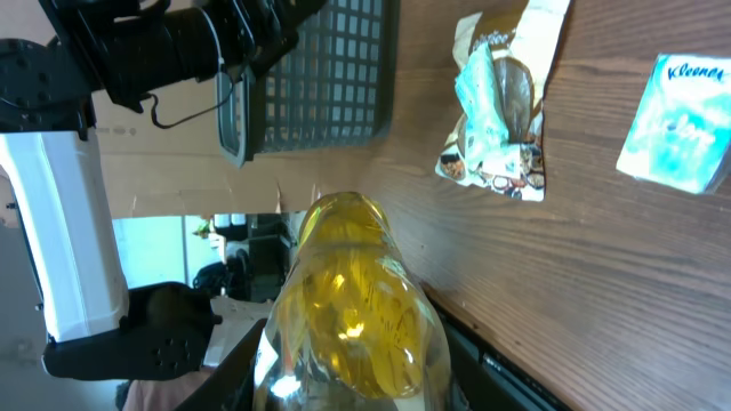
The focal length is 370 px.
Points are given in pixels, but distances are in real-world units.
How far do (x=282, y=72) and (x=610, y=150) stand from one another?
0.44m

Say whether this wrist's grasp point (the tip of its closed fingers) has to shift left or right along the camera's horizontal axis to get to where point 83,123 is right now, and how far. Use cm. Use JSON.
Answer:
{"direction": "left", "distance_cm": 22.0}

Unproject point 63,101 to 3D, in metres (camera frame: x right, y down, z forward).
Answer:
(-0.226, -0.078, 0.277)

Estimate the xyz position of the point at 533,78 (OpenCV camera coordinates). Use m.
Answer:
(0.187, -0.137, 0.400)

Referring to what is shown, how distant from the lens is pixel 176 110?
988mm

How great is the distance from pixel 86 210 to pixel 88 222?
10mm

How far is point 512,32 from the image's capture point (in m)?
0.40

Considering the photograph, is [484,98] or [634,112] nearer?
[634,112]

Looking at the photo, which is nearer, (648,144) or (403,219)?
(648,144)

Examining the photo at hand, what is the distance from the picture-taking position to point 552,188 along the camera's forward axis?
41.1 cm

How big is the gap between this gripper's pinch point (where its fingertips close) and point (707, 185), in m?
0.23

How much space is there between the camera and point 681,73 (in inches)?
8.48

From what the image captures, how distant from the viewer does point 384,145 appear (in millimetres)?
713

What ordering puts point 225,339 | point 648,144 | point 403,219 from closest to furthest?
point 648,144, point 225,339, point 403,219

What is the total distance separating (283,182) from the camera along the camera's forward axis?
1.13 metres

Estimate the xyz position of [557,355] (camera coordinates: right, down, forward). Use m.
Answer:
(0.220, 0.170, 0.412)

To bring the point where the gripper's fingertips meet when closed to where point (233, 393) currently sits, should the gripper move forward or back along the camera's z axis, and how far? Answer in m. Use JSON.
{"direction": "back", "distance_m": 0.031}

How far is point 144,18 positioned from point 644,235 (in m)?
0.47

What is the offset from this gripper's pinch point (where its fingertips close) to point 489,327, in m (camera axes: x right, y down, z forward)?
(0.172, 0.131, 0.404)

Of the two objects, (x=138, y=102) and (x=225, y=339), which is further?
(x=225, y=339)

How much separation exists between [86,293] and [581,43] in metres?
0.53

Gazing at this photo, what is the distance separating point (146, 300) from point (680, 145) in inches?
18.07

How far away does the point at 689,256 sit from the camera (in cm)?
30.4

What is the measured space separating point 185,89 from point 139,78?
764 millimetres

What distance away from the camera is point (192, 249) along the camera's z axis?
348.1 cm

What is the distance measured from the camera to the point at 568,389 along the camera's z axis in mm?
403

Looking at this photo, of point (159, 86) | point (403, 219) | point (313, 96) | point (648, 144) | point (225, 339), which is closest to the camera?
point (648, 144)
